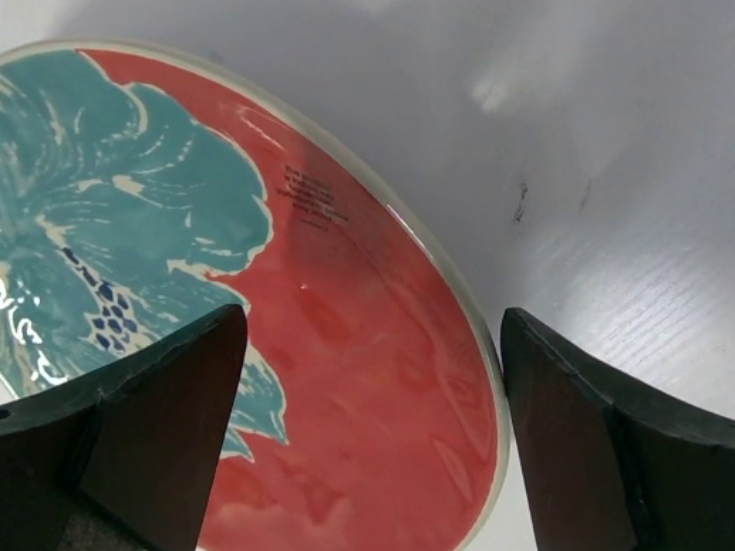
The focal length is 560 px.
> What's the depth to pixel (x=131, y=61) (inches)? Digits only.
5.3
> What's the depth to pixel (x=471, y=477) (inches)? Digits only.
6.5
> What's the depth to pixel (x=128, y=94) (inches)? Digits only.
5.6
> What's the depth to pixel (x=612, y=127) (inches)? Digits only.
5.4
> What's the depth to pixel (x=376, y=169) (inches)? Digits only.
6.7
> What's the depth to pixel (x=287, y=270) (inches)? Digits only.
6.4
